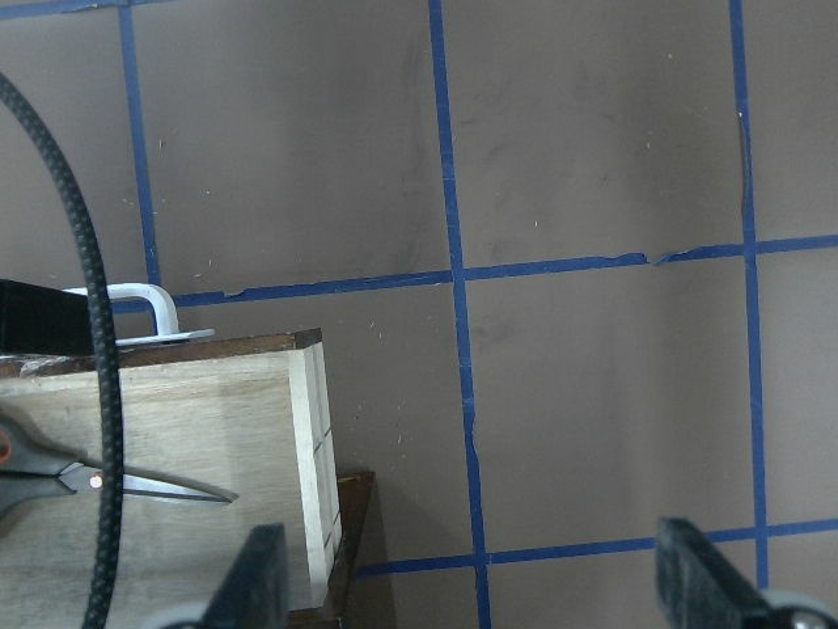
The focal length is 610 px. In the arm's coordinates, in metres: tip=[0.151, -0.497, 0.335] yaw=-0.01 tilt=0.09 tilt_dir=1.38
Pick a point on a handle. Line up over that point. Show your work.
Handle: pixel (24, 455)
Spot straight below the gripper: (434, 381)
Gap right in the picture ≈ -0.224 m
Gap up in the picture ≈ -0.012 m
Picture right, in the arm's axes = (cos(yaw), sin(yaw)) = (cos(-0.01), sin(-0.01)) = (1.000, -0.010)
Picture up, in the arm's axes = (-sin(yaw), cos(yaw)) = (0.010, 1.000)
Move = gap right × picture right + gap up × picture up = -0.224 × (1.000, -0.010) + (-0.012) × (0.010, 1.000) = (-0.224, -0.010) m
Goal = tip + move = (0.151, -0.497) + (-0.224, -0.010) = (-0.073, -0.507) m
Distance to move = √((-0.224)² + (-0.010)²) = 0.224 m
Lined up already (within 0.02 m)? 0.224 ≥ 0.02, so no
